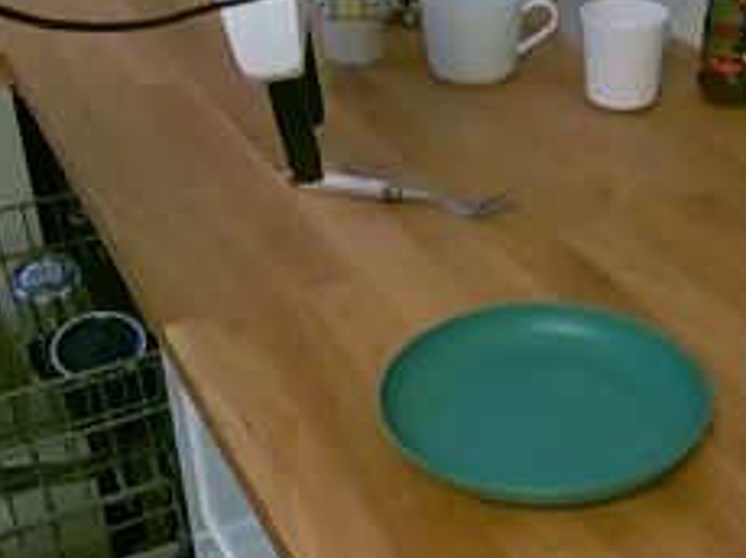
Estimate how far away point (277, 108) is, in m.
0.798
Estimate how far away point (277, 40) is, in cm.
72.8
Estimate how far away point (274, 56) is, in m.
0.733
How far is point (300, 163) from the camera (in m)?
0.832
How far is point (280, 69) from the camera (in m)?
0.739
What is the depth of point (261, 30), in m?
0.724
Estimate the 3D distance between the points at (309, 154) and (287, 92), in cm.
5.1
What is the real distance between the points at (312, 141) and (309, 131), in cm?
0.8
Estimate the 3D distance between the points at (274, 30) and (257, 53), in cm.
1.7
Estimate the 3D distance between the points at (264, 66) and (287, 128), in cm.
7.8
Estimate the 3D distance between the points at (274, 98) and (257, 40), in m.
0.069
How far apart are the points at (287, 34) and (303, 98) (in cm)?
7.3
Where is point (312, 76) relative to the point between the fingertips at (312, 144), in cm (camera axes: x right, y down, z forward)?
-0.2, -5.1, 1.2
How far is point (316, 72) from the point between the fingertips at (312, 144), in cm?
5.4
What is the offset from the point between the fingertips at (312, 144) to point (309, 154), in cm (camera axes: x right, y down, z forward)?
0.6, 1.5, -5.2
